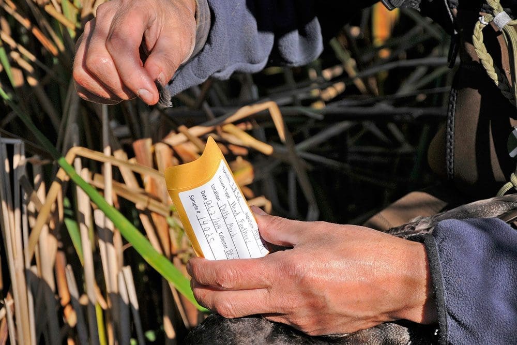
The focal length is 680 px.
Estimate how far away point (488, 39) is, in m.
0.493
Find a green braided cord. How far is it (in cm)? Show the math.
Pixel: (483, 49)
Endpoints: (478, 20), (496, 85)
Apparent size = √((496 - 478)² + (85 - 20)²) = 67 px
Real size ≈ 4.7 cm
Distance = focal length × real size / apparent size = 680 × 4.7 / 67 = 47.7 cm
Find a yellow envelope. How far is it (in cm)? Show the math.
Pixel: (213, 208)
Endpoints: (189, 162), (241, 257)
Apparent size = √((241 - 189)² + (257 - 162)²) = 108 px
Real size ≈ 6.5 cm
Distance = focal length × real size / apparent size = 680 × 6.5 / 108 = 40.9 cm
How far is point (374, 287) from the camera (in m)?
0.413
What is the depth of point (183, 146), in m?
0.653
